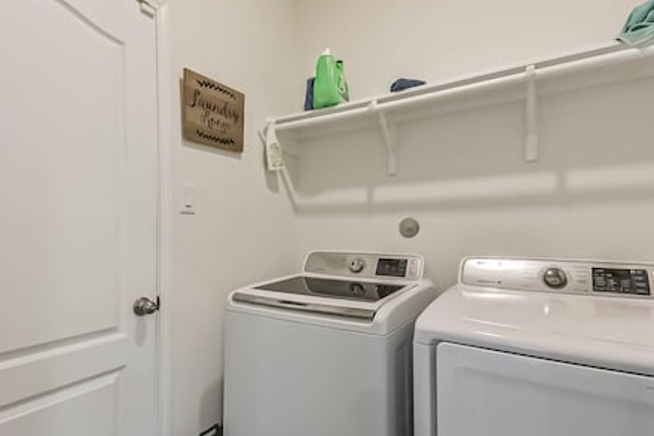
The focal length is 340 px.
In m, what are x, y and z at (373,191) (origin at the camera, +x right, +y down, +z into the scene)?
(0.24, -0.14, 1.92)

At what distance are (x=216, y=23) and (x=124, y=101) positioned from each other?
2.19 feet

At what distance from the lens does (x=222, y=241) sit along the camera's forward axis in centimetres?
157

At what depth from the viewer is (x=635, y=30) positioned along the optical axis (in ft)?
4.11

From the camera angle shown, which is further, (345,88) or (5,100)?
(345,88)

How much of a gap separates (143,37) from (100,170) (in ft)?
1.77

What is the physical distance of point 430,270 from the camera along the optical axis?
1760mm

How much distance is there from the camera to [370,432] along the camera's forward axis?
3.38 ft

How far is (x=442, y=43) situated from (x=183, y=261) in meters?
1.62

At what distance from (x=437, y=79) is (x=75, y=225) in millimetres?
1701

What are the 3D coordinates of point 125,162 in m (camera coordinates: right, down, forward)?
(-0.72, -0.19, 1.18)

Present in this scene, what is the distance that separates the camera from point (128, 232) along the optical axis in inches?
46.6

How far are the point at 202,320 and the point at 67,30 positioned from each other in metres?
1.14

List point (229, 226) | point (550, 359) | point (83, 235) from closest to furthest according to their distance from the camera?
point (550, 359)
point (83, 235)
point (229, 226)

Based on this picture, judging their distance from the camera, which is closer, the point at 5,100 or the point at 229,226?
the point at 5,100

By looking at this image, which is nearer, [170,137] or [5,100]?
[5,100]

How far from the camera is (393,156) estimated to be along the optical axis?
6.06 ft

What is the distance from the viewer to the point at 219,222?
5.13 ft

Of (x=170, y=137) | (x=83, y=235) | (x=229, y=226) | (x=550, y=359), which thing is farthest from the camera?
(x=229, y=226)

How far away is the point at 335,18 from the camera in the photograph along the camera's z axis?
6.95 feet

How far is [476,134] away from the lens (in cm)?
171

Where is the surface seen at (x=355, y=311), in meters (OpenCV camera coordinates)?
(0.08, 0.30, 1.09)

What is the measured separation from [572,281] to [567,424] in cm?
68
